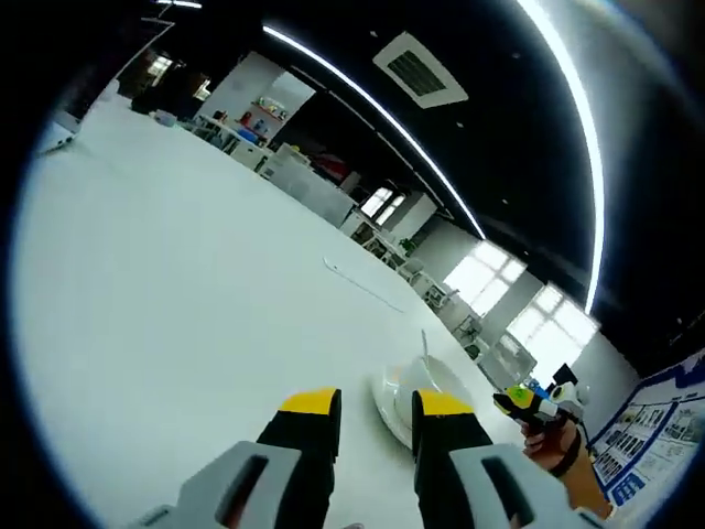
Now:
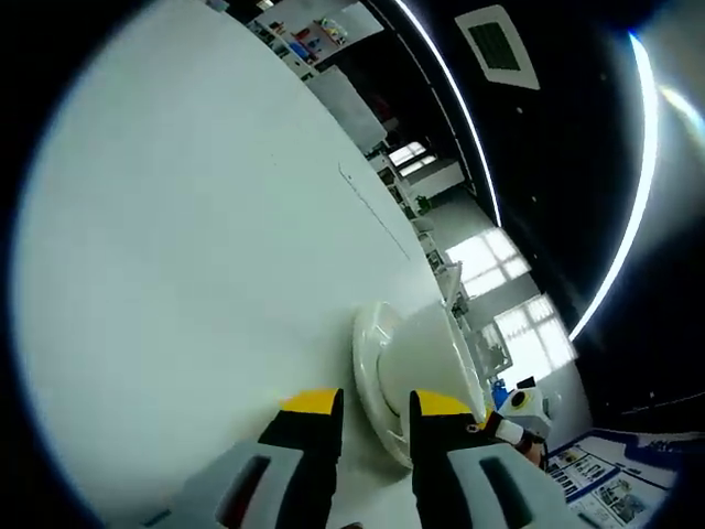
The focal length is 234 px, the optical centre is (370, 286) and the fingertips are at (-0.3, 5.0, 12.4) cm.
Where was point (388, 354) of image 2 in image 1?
[399, 397]
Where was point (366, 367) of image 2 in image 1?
[386, 409]
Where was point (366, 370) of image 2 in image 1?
[386, 410]
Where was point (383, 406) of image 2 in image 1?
[403, 427]
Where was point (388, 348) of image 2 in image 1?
[398, 393]
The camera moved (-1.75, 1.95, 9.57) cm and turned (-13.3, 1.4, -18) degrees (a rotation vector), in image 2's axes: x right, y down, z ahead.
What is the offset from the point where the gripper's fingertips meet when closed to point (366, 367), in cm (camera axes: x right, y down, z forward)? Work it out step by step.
Same point in image 1: (386, 409)
Lens distortion: too large to triangulate
Estimated depth ≈ 13.9 cm
Right of the camera ≈ -0.3 cm
Down from the camera ≈ 5.1 cm
Offset = (right, down, depth) - fingertips = (-0.3, 5.1, 13.9) - (-0.3, 5.0, 12.4) = (0.0, 0.1, 1.5) cm
Between the fingers? maybe
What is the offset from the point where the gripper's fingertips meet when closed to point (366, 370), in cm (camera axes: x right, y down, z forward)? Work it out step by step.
Same point in image 1: (386, 410)
Lens distortion: too large to triangulate
Estimated depth ≈ 13.7 cm
Right of the camera ≈ -0.3 cm
Down from the camera ≈ 5.2 cm
Offset = (right, down, depth) - fingertips = (-0.3, 5.2, 13.7) - (-0.3, 5.0, 12.4) = (0.0, 0.2, 1.3) cm
Between the fingers? maybe
